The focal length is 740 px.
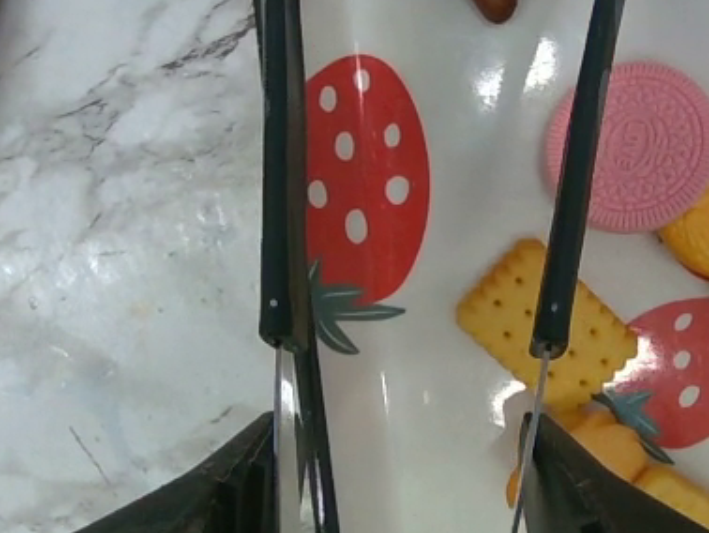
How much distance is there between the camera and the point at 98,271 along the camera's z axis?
0.735 ft

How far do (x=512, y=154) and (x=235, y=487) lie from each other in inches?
5.28

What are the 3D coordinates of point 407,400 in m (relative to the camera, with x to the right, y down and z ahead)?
(0.016, 0.040, 0.219)

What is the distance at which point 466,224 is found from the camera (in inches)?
8.22

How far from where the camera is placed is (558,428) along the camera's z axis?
0.122m

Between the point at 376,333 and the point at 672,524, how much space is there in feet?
0.457

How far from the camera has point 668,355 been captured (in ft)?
0.687

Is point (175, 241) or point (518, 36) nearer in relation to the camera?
point (518, 36)

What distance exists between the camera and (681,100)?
0.605 ft

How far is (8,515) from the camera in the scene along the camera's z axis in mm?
240

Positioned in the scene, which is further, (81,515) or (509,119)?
(81,515)

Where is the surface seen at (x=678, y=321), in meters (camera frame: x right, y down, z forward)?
(0.096, 0.016, 0.208)

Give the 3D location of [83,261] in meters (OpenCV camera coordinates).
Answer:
(-0.078, -0.001, 0.224)

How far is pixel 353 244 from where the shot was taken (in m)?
0.210

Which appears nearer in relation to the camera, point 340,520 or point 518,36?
point 518,36

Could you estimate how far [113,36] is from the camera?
0.699 ft

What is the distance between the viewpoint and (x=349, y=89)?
20.4cm

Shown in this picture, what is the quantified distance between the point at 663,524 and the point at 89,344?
18.7 centimetres

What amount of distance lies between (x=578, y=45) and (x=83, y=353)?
0.168 m

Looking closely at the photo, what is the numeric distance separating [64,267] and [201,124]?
0.058 metres

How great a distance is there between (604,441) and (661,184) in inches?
2.83
